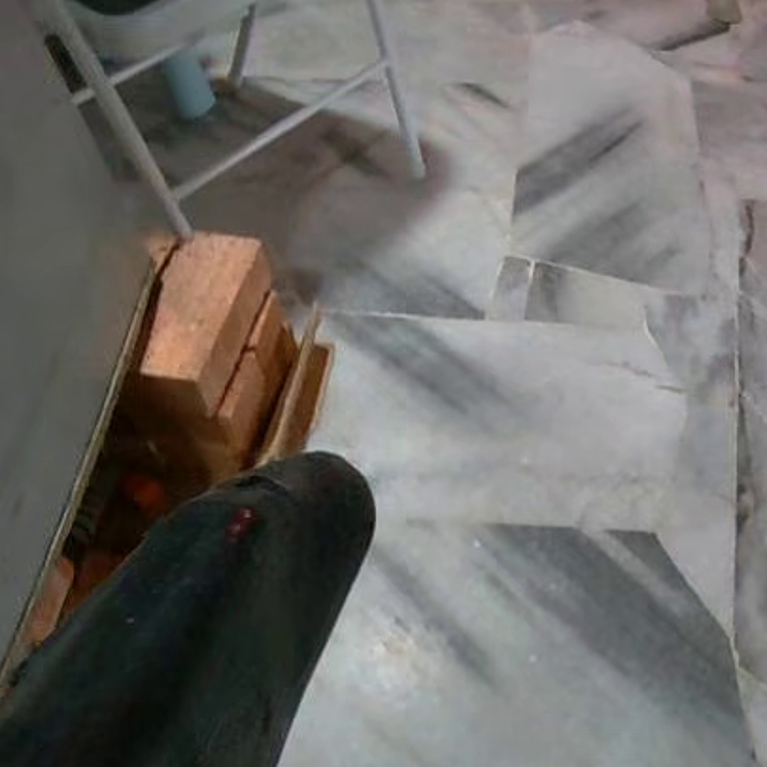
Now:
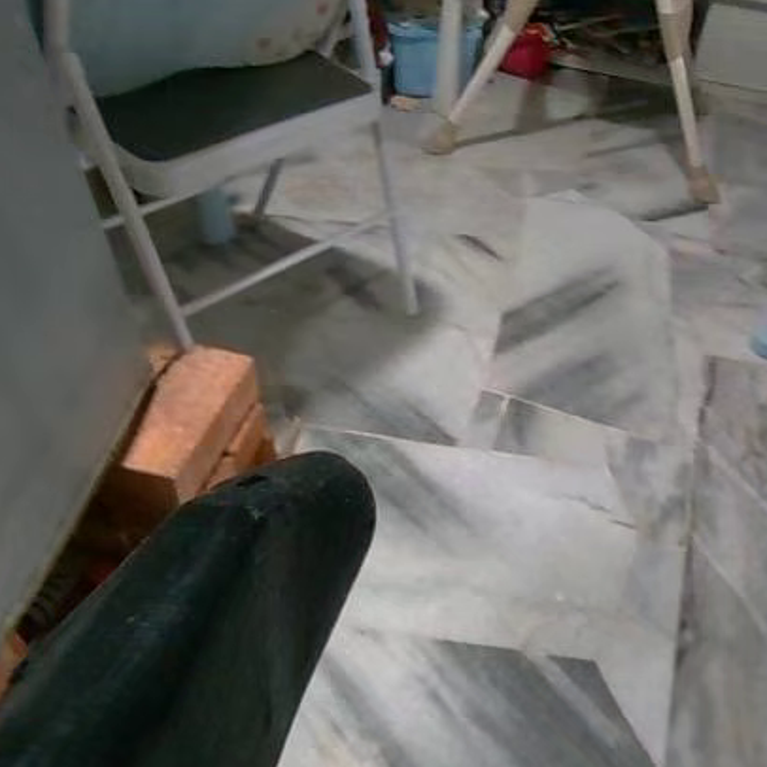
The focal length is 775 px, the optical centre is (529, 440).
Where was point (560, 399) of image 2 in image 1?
[589, 259]
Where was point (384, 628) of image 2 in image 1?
[434, 516]
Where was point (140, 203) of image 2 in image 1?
[109, 71]
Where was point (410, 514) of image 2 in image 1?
[446, 396]
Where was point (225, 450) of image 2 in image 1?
[245, 345]
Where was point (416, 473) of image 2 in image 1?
[447, 351]
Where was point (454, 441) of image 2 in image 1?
[482, 314]
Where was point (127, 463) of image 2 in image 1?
[145, 369]
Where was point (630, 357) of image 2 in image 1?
[660, 208]
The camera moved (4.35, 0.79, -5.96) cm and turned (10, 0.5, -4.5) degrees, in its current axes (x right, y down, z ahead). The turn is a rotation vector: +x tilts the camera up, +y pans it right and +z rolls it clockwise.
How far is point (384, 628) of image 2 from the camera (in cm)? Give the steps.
Same point in image 1: (434, 516)
Lens distortion: small
Without the rotation = (434, 516) rotated by (-10, -0.5, 4.5) degrees = (413, 648)
Disparity in x = 413 − 384 = 29 px
Pixels from centre = 413 − 529 = -116 px
Depth = (focal length × move right − pixels from centre × move ahead) / disparity = (775 × 4.35 − (-116) × (-5.96)) / 29 = (3371.25 − 691.36) / 29 = 2679.89 / 29 = 92.4 cm
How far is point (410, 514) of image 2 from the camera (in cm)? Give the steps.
Same point in image 1: (446, 396)
Lens distortion: small
Without the rotation = (446, 396) rotated by (-10, -0.5, 4.5) degrees = (437, 525)
Disparity in x = 437 − 410 = 27 px
Pixels from centre = 437 − 529 = -92 px
Depth = (focal length × move right − pixels from centre × move ahead) / disparity = (775 × 4.35 − (-92) × (-5.96)) / 27 = (3371.25 − 548.32) / 27 = 2822.93 / 27 = 104.6 cm
